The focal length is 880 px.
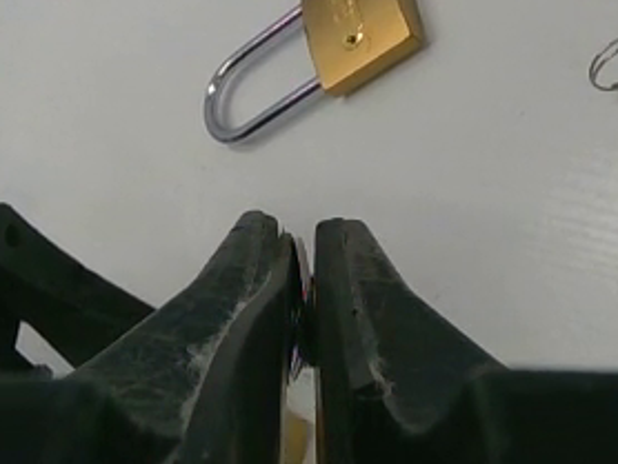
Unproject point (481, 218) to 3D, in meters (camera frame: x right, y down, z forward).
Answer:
(0.059, -0.005, 0.297)

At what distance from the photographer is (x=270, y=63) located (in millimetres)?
389

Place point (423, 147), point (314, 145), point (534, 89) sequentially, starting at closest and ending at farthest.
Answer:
point (534, 89), point (423, 147), point (314, 145)

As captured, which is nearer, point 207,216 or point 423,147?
point 423,147

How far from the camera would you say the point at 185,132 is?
0.420 m

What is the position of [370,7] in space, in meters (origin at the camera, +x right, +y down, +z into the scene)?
(0.024, -0.088, 0.335)

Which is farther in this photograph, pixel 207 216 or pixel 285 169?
pixel 207 216

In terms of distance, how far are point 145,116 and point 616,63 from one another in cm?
25.1

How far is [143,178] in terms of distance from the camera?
43.3cm

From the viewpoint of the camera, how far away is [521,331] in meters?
0.278

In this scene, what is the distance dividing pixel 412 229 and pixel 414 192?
0.046 ft

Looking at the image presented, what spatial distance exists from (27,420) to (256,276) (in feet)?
0.249

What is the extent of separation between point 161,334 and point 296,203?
0.267 m

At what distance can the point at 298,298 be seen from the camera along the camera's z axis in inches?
4.95

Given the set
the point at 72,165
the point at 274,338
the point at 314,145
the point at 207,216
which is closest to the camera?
the point at 274,338

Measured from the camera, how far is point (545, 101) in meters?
0.290

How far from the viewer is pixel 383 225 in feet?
1.068

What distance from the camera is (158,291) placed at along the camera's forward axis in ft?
1.324

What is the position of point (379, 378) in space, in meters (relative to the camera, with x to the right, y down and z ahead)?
(0.006, 0.012, 0.077)

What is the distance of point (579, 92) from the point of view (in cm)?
28.2

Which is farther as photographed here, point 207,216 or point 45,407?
point 207,216

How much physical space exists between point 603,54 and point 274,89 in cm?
15.4
